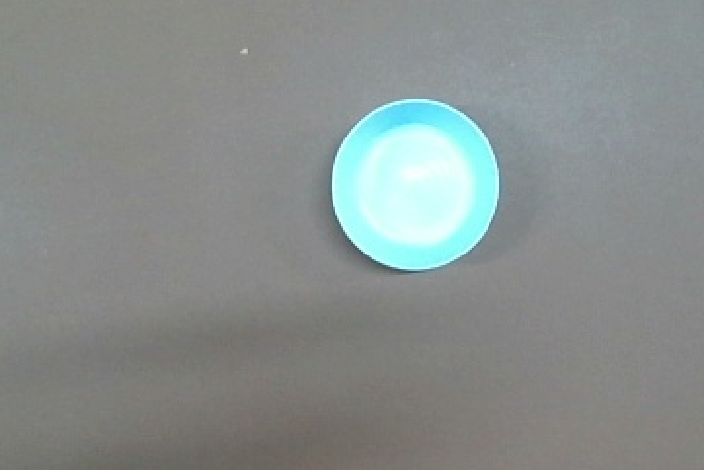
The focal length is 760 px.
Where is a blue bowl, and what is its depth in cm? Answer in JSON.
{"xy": [418, 186], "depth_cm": 57.7}
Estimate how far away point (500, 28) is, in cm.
55.3
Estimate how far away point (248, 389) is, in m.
0.615
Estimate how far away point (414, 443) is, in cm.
62.1
